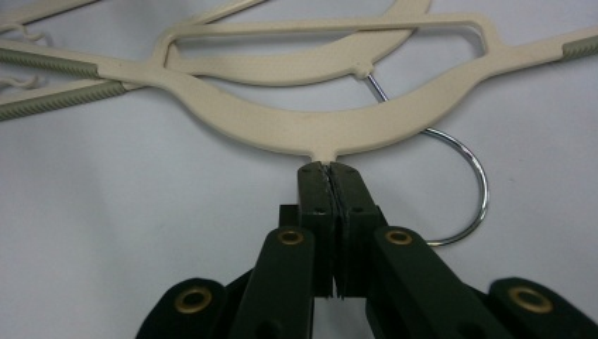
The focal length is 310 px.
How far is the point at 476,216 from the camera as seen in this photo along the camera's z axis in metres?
0.109

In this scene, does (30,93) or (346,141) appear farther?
(30,93)

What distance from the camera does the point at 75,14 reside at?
6.79 inches

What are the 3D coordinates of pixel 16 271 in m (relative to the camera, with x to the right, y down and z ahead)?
(-0.105, 0.038, 0.113)

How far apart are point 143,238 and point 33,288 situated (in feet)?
0.136

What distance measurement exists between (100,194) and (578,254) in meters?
0.176

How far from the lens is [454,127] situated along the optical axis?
0.408 feet

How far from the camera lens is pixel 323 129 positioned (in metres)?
0.103

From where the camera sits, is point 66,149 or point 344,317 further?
point 66,149

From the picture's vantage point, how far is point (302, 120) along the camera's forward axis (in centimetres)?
10.5

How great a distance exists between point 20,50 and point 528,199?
0.237 metres

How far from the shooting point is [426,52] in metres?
0.142

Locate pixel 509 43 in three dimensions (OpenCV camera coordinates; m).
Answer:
(0.098, -0.058, 0.140)

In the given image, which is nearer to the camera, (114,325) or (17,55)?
(114,325)

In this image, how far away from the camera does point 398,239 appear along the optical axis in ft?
0.219

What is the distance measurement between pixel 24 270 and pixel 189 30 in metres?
0.124

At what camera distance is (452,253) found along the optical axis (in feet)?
0.343
